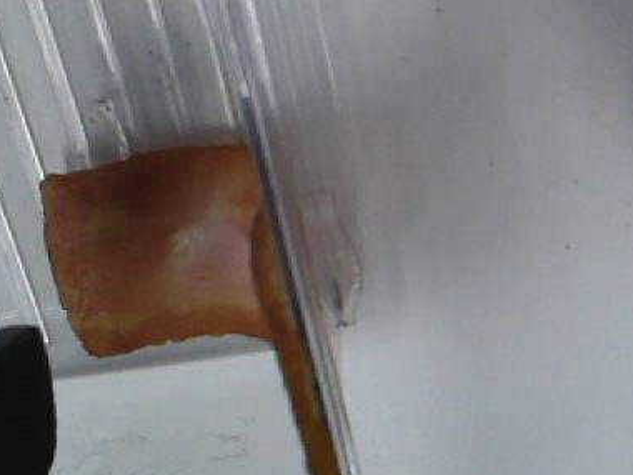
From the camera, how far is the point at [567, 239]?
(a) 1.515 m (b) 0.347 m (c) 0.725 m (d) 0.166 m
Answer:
d
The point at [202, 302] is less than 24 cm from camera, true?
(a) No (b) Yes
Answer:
b
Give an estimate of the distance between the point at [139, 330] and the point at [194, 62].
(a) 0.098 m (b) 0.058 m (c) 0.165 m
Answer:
b
